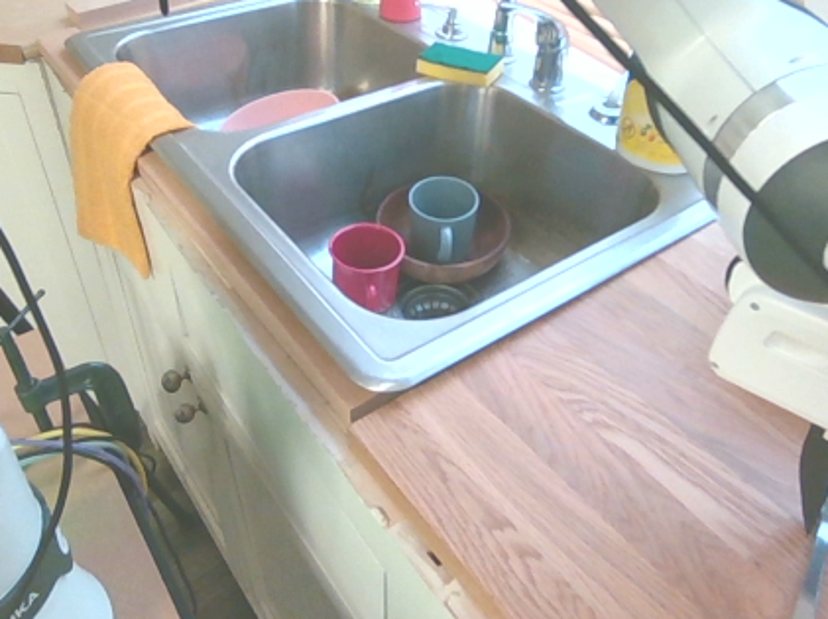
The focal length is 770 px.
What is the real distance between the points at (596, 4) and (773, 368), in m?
0.237
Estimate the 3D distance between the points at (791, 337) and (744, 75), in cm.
17.1
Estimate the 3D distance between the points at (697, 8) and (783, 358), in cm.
20.7
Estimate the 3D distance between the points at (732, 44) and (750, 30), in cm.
1.1
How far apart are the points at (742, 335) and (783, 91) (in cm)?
18.3
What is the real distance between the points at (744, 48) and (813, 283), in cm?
11.6
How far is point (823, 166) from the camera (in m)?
0.288
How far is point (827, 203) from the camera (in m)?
0.288
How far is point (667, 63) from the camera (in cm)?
38.9
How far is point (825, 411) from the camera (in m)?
0.433
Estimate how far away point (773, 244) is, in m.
0.306
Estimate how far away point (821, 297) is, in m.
0.313
